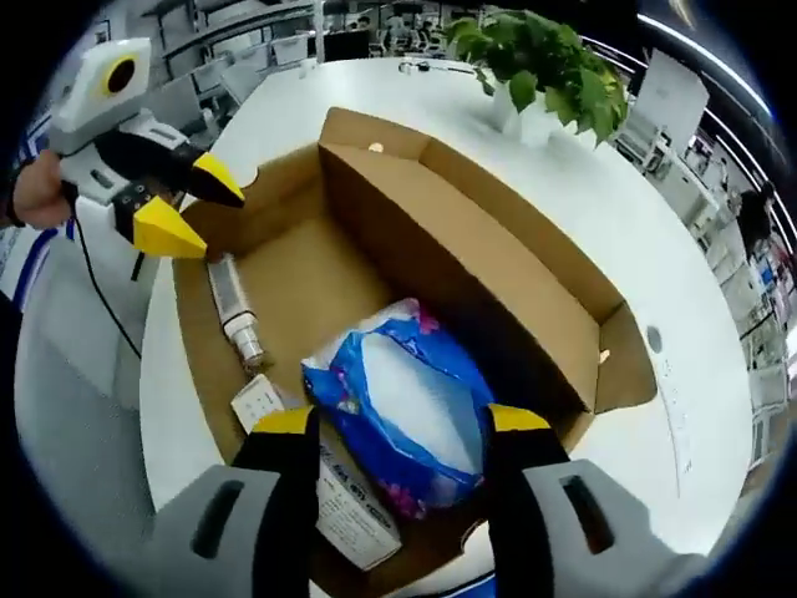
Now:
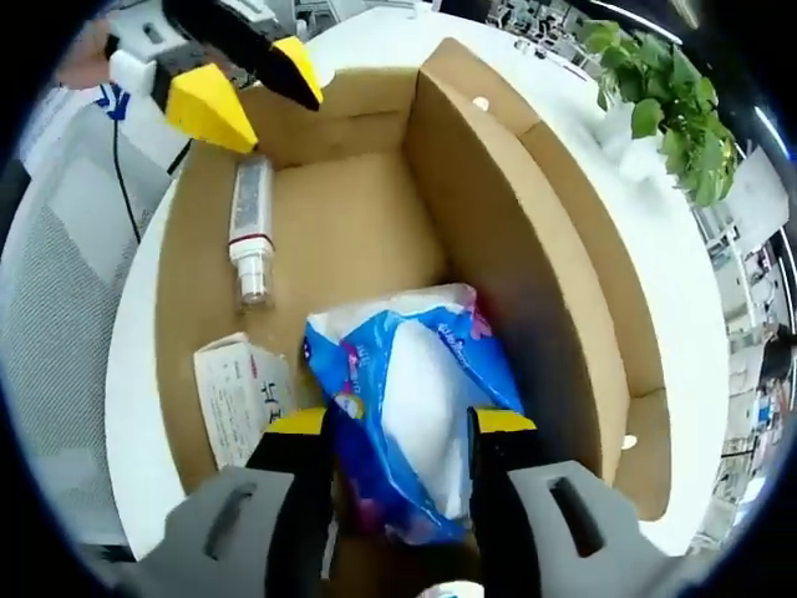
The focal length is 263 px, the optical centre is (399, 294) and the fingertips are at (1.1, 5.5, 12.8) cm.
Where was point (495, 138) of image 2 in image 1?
[392, 177]
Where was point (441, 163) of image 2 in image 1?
[359, 212]
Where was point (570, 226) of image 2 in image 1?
[486, 216]
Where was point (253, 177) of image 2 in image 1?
[223, 270]
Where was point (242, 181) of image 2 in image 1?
[215, 275]
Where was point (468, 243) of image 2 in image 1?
[400, 264]
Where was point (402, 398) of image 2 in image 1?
[384, 390]
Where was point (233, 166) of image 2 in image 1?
[203, 266]
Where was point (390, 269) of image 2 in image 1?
[348, 304]
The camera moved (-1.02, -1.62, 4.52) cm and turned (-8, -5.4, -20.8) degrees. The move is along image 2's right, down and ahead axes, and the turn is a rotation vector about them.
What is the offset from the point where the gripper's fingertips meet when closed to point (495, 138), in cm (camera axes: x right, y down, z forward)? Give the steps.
In image 1: (392, 177)
Lens distortion: too large to triangulate
Depth by eye ≈ 13.6 cm
Right of the camera ≈ 6.0 cm
Down from the camera ≈ -9.7 cm
Offset = (right, down, depth) - fingertips = (6.0, -9.7, 13.6) - (1.1, 5.5, 12.8) = (4.9, -15.2, 0.8) cm
Would the fingertips close on that exact spot? no
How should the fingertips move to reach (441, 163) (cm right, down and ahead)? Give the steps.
In image 1: (359, 212)
Lens distortion: too large to triangulate
Depth by eye ≈ 15.6 cm
Right of the camera ≈ 2.7 cm
Down from the camera ≈ -8.6 cm
Offset = (right, down, depth) - fingertips = (2.7, -8.6, 15.6) - (1.1, 5.5, 12.8) = (1.6, -14.1, 2.8) cm
Would the fingertips close on that exact spot? no
